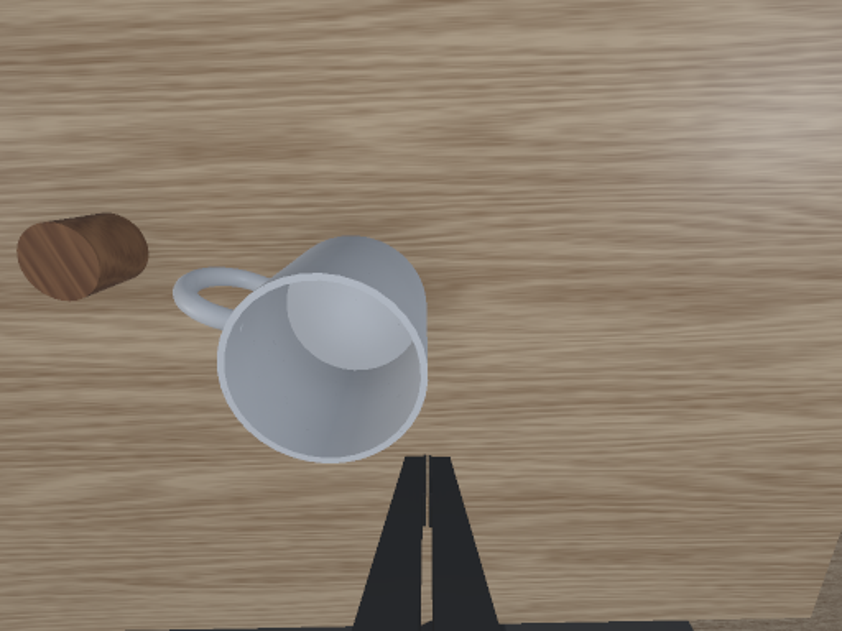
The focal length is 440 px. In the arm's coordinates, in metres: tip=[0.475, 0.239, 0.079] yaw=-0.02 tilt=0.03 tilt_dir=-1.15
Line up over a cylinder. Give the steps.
Cylinder: at (81, 255)
Where the gripper would land: (425, 324)
Error right in the picture ≈ -0.172 m
Error up in the picture ≈ 0.052 m
Picture right, in the arm's axes = (cos(yaw), sin(yaw)) = (cos(-0.02), sin(-0.02)) = (1.000, -0.020)
Picture up, in the arm's axes = (-sin(yaw), cos(yaw)) = (0.020, 1.000)
Move = error right × picture right + error up × picture up = -0.172 × (1.000, -0.020) + 0.052 × (0.020, 1.000) = (-0.171, 0.055) m
Goal = tip + move = (0.475, 0.239) + (-0.171, 0.055) = (0.304, 0.294) m
Distance to move = √((-0.171)² + 0.055²) = 0.180 m
Lined up before moving (within 0.02 m)? 0.180 ≥ 0.02, so no
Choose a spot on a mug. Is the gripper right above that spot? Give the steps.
Mug: at (321, 349)
Where the gripper would land: (425, 324)
Error right in the picture ≈ -0.066 m
Error up in the picture ≈ -0.015 m
Picture right, in the arm's axes = (cos(yaw), sin(yaw)) = (cos(-0.02), sin(-0.02)) = (1.000, -0.020)
Picture up, in the arm's axes = (-sin(yaw), cos(yaw)) = (0.020, 1.000)
Move = error right × picture right + error up × picture up = -0.066 × (1.000, -0.020) + (-0.015) × (0.020, 1.000) = (-0.066, -0.014) m
Goal = tip + move = (0.475, 0.239) + (-0.066, -0.014) = (0.409, 0.225) m
Distance to move = √((-0.066)² + (-0.014)²) = 0.067 m
Lined up (within 0.02 m)? 0.067 ≥ 0.02, so no
